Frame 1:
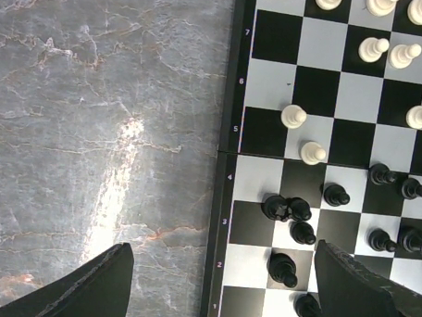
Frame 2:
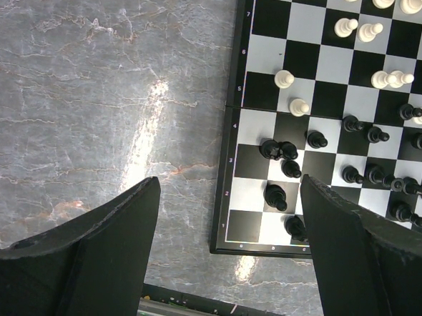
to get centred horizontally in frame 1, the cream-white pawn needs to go left.
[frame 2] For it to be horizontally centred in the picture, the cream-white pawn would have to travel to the left.
